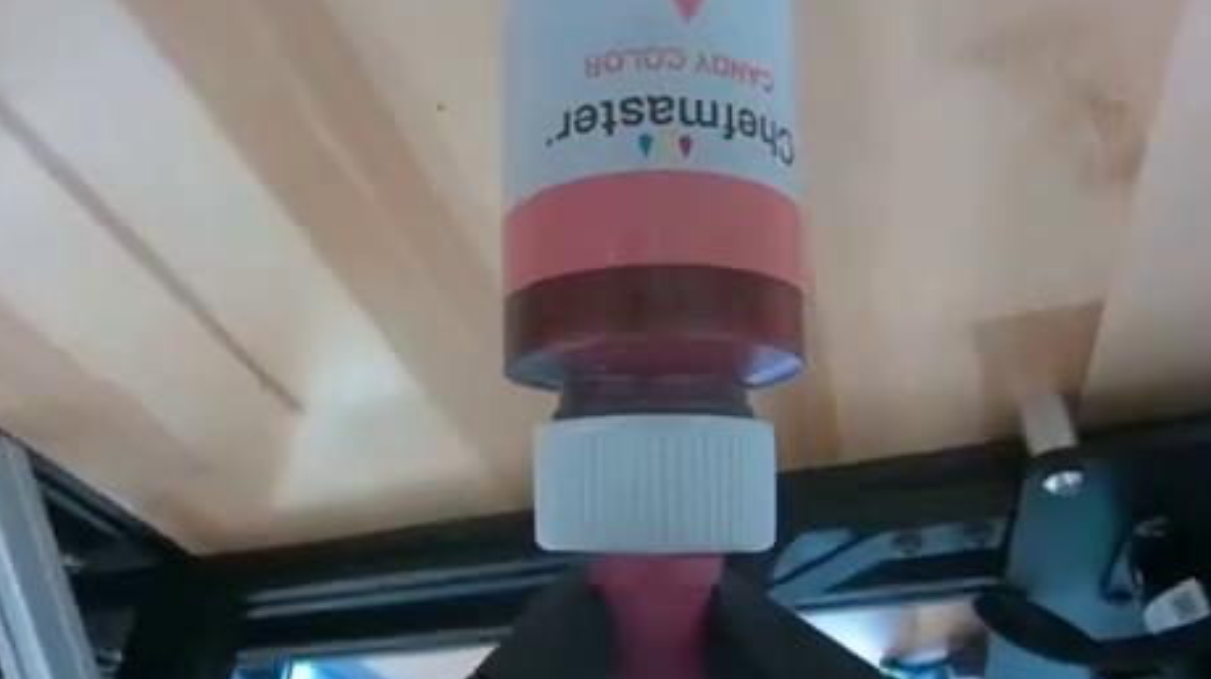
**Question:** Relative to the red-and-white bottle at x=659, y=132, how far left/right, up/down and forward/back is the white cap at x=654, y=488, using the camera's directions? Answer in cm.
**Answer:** 0 to the left; 4 down; 0 forward

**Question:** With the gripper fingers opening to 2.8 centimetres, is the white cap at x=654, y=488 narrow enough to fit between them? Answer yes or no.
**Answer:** Yes

